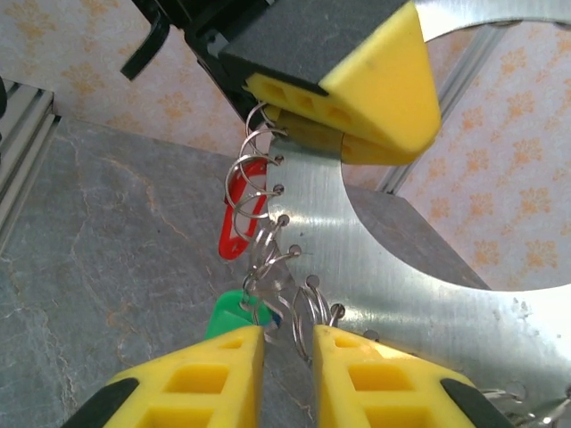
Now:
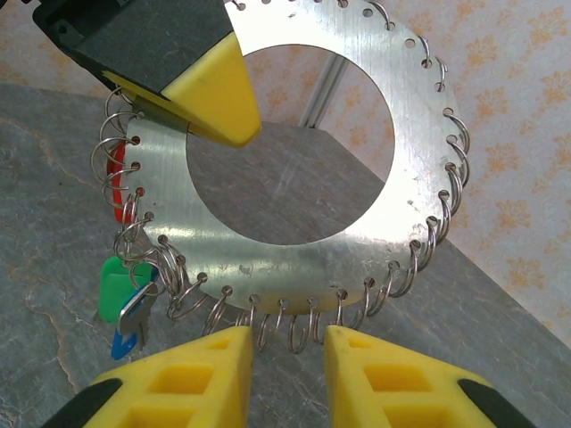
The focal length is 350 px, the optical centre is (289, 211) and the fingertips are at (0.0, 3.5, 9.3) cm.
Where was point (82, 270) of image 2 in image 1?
[168, 324]
